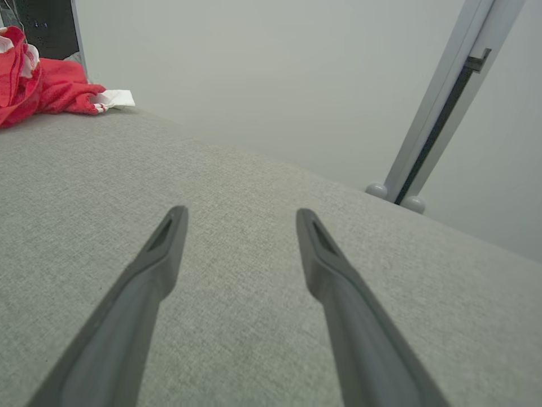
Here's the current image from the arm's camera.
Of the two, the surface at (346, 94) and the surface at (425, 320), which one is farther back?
the surface at (346, 94)
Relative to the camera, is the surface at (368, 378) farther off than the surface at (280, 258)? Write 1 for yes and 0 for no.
0
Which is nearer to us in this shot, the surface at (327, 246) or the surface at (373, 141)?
the surface at (327, 246)
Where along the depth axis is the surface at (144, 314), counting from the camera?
66mm
